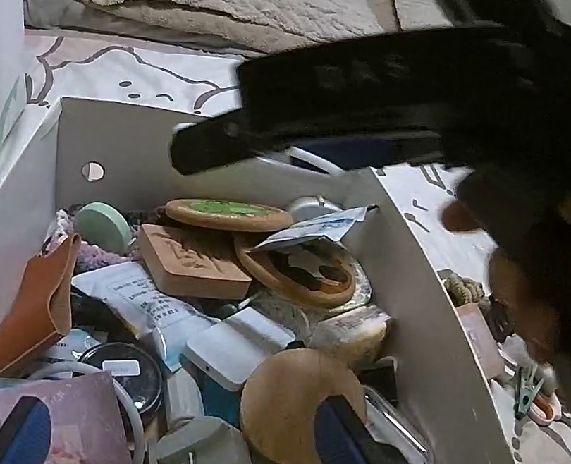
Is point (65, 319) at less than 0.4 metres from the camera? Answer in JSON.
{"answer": true}
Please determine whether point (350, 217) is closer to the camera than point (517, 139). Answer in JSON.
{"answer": false}
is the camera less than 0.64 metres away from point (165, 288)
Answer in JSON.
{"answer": true}
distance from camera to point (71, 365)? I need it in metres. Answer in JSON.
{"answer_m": 0.192}
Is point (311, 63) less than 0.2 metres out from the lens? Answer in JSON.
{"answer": true}
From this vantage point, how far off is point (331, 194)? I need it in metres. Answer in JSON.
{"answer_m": 0.398}
